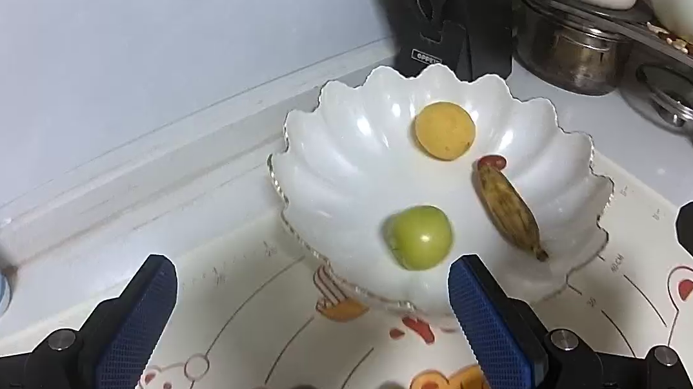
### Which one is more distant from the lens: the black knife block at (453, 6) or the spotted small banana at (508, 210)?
black knife block

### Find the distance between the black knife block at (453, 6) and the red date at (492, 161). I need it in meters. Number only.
0.163

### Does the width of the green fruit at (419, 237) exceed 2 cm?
yes

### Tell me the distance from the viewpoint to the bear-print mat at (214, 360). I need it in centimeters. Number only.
25.3

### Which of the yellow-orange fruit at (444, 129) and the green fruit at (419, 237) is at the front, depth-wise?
green fruit

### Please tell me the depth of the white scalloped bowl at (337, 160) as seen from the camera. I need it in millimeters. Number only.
377

